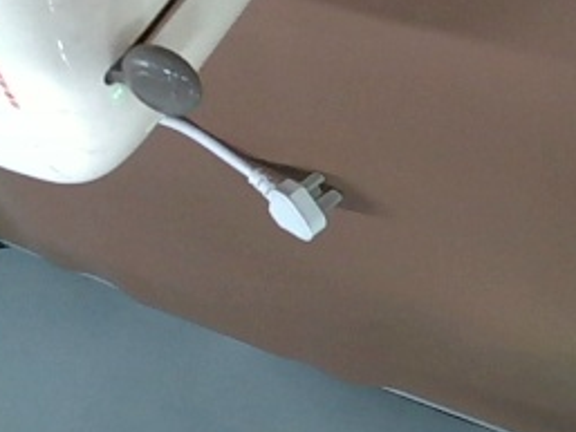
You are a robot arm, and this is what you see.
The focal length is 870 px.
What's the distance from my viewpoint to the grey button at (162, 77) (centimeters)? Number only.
24.7

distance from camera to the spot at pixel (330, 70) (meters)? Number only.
0.437

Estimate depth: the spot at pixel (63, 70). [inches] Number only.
9.8

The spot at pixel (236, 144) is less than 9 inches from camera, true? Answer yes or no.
no

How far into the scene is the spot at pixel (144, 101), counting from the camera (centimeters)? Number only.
25.7

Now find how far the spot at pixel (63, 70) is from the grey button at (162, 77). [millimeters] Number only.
27

